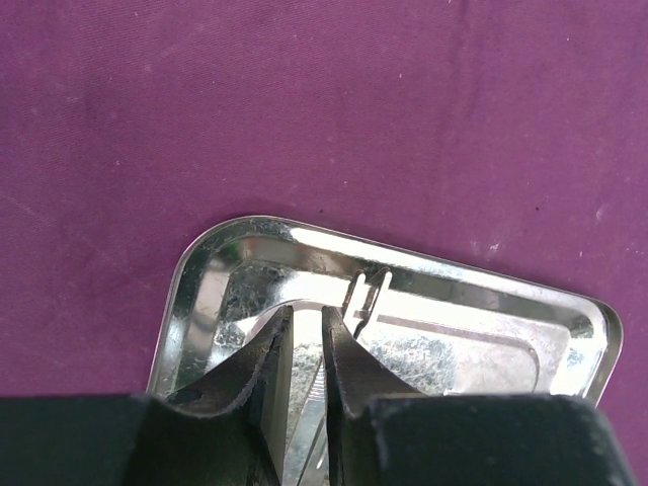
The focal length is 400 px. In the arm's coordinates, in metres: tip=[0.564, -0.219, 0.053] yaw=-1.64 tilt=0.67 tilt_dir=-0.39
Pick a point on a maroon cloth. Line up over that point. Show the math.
Maroon cloth: pixel (462, 131)
Spot straight below the gripper: (295, 288)
Offset right in the image ≈ 0.078 m
Offset up in the image ≈ 0.070 m
Image right, in the arm's axes = (cos(yaw), sin(yaw)) = (cos(-1.64), sin(-1.64)) = (-0.069, -0.998)
Image up, in the arm's axes = (-sin(yaw), cos(yaw)) = (0.998, -0.069)
Move = offset right × image right + offset up × image up = 0.078 × (-0.069, -0.998) + 0.070 × (0.998, -0.069) = (0.064, -0.083) m
Target = tip + move = (0.564, -0.219) + (0.064, -0.083) = (0.628, -0.302) m
Length of the move = √(0.064² + (-0.083)²) = 0.105 m
Lined up before the move (within 0.02 m)? 0.105 ≥ 0.02, so no
